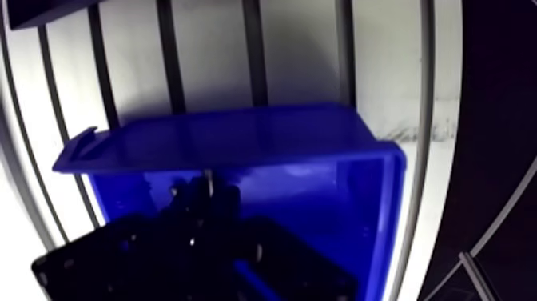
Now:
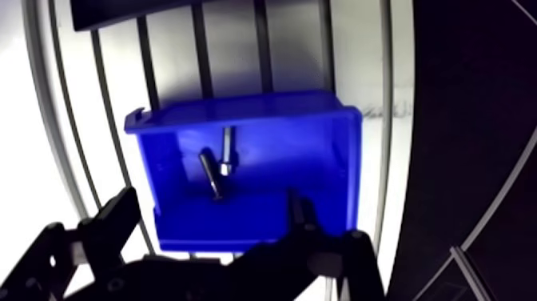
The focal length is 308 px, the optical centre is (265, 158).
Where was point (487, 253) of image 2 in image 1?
[496, 258]
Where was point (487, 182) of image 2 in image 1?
[498, 186]
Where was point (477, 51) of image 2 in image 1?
[491, 49]
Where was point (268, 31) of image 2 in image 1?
[262, 21]
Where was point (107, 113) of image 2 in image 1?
[62, 132]
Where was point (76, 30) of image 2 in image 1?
[12, 27]
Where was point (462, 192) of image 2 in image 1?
[473, 196]
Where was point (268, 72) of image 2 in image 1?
[263, 79]
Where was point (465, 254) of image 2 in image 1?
[474, 259]
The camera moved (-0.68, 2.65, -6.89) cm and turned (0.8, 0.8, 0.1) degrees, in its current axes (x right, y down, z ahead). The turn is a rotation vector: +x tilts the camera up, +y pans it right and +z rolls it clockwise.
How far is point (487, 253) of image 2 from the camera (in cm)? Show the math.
Same point in image 1: (496, 258)
Lens distortion: too large to triangulate
Depth by eye ≈ 139.4 cm
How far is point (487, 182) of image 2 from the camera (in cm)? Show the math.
Same point in image 1: (498, 186)
Lens distortion: too large to triangulate
Depth by eye ≈ 121.6 cm
